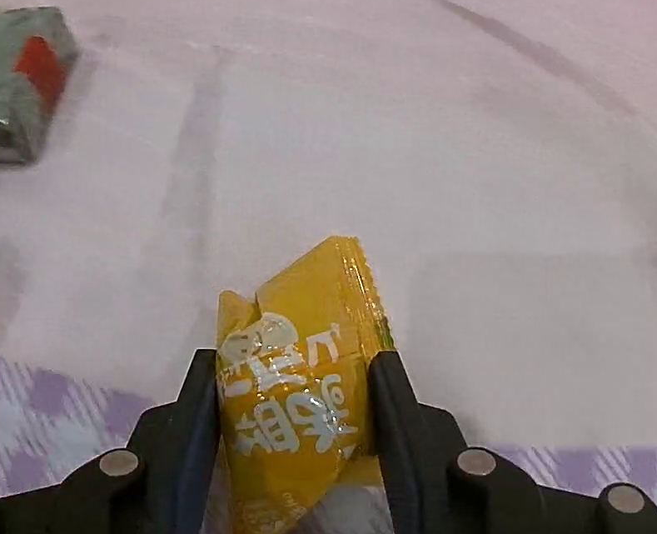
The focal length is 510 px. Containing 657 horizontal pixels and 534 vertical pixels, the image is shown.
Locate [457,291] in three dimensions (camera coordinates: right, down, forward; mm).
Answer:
(37, 7, 145)

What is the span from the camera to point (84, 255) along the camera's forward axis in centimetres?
14.6

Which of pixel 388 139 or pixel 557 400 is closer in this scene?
pixel 557 400

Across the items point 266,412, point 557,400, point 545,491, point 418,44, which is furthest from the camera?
point 418,44

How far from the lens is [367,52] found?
0.180 metres

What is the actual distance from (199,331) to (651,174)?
16.8cm

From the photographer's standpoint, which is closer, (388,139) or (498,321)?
(498,321)

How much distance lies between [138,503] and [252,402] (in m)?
0.032

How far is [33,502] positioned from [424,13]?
20.8 cm

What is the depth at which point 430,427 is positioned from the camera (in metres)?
0.091

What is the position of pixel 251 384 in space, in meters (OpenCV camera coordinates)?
(-0.015, 0.023, 0.098)

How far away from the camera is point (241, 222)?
15.1 cm

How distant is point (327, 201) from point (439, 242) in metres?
0.036

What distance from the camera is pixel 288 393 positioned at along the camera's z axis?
3.82 inches

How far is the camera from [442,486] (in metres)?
0.077

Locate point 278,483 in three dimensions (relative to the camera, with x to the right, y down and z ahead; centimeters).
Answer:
(-0.9, 4.3, 9.6)

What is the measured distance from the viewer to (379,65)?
17.8cm

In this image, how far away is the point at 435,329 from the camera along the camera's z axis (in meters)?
0.140

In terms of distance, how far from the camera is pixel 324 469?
0.314 ft

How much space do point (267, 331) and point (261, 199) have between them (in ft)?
0.196

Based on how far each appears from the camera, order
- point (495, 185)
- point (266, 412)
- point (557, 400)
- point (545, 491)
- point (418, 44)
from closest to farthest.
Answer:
point (545, 491)
point (266, 412)
point (557, 400)
point (495, 185)
point (418, 44)

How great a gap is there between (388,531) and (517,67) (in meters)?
0.168

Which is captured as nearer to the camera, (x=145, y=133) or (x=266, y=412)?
(x=266, y=412)
